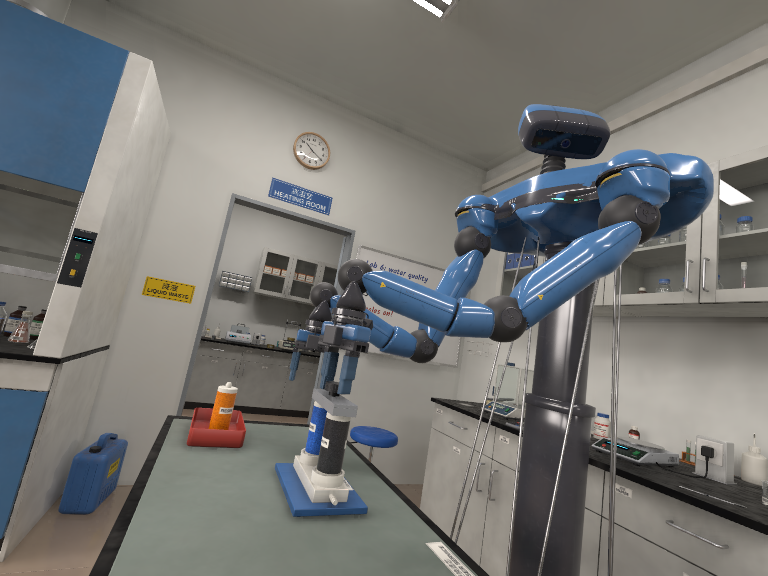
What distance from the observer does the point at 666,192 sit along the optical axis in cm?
73.8

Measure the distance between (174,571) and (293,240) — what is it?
5.424m

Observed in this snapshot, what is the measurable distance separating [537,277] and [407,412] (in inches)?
105.43

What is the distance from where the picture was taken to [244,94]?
275.5 centimetres

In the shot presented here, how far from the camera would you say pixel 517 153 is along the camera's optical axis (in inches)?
131.23

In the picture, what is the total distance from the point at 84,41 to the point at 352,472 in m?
2.254

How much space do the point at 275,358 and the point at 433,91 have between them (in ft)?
11.773

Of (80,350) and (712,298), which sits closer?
(712,298)

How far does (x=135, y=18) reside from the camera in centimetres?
247.9

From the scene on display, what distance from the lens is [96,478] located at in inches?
75.24

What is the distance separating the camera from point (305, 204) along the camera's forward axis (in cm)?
289.3

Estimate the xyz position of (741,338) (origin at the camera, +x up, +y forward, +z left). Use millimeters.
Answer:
(-235, 1660, -1664)

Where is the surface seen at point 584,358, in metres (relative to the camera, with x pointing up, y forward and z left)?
(-0.192, 0.970, -0.546)

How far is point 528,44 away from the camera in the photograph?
219.6cm

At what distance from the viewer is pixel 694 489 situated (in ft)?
3.971

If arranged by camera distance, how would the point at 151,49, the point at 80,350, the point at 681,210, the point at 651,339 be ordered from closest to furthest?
the point at 681,210
the point at 80,350
the point at 651,339
the point at 151,49

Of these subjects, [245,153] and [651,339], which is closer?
[651,339]

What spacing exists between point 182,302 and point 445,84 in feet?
8.070

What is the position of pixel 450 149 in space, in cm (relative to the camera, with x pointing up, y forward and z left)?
(134.2, 345.6, -64.5)

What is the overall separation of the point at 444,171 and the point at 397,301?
3.092m

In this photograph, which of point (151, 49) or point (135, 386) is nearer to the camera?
point (135, 386)

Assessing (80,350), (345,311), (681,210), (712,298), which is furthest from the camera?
(80,350)

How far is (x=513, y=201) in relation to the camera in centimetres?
102.3
